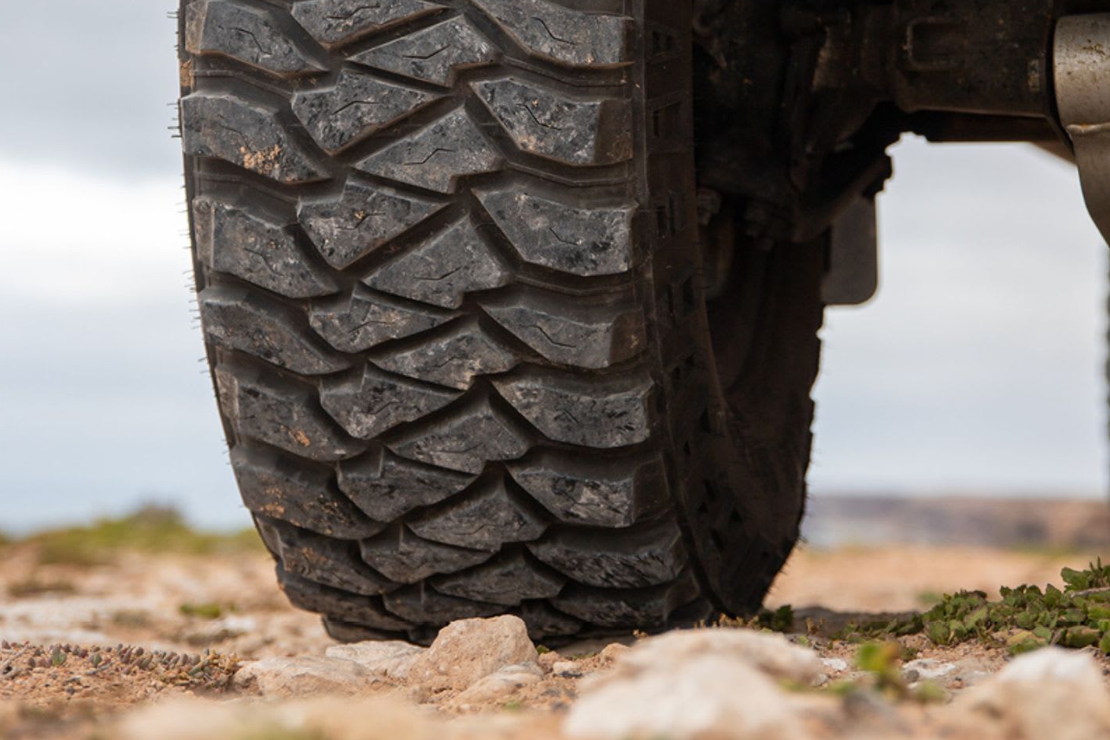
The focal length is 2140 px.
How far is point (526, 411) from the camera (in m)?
1.304
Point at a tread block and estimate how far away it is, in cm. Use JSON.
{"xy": [558, 30], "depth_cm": 125.3}
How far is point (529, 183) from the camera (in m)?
1.262
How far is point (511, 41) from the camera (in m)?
1.255
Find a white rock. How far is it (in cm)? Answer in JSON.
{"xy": [690, 708], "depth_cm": 95.4}
